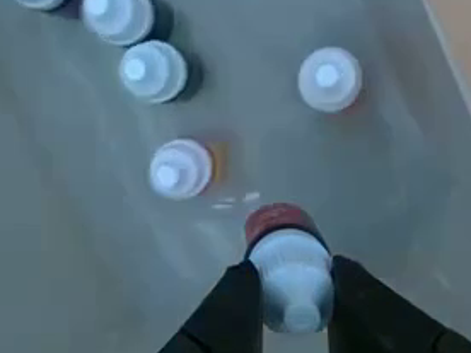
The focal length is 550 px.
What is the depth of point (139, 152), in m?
0.20
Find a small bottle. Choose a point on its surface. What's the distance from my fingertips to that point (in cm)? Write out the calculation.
Where the fingertips would meet: at (287, 278), depth ≈ 11.0 cm
Small bottle: at (328, 79), depth ≈ 15.5 cm
Forward = object depth − fingertip depth = 15.5 − 11.0 = 4.5 cm
Right of the fingertips ≈ 1.6 cm
Down from the fingertips ≈ -4.8 cm
Straight-line distance = √(forward² + right² + down²) = √(4.5² + 1.6² + (-4.8)²) = 6.8 cm
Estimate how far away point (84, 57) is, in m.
0.20
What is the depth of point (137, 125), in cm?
19.9
